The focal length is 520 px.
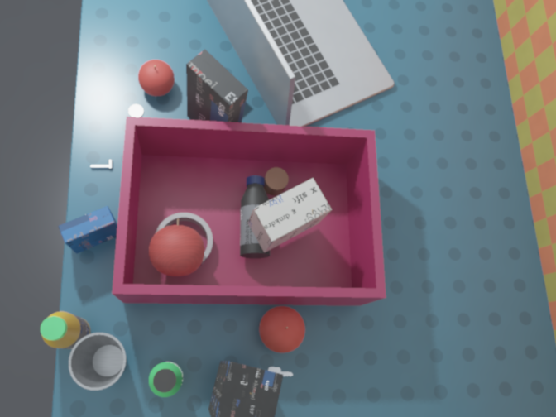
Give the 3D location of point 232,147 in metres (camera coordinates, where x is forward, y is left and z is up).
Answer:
(0.842, 0.073, 0.099)

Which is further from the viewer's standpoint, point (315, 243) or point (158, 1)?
point (158, 1)

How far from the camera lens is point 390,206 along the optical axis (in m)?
0.92

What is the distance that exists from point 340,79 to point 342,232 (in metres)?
0.29

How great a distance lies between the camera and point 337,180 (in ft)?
2.98

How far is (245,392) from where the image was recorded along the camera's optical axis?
0.61 meters

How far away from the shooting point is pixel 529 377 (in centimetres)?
87.0

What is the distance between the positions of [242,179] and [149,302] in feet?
0.84

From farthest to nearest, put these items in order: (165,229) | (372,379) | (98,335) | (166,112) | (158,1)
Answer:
(158,1) > (166,112) > (372,379) > (165,229) > (98,335)

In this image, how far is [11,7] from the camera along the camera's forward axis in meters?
1.64

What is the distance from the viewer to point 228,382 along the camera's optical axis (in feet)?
2.00

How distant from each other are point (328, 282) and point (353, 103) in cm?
33.1

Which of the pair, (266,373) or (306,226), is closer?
(266,373)

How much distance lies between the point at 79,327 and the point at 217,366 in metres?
0.22

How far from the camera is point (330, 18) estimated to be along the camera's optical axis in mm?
991

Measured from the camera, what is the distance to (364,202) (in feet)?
2.66

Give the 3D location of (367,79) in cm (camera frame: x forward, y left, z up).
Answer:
(96.6, -16.6, 23.9)
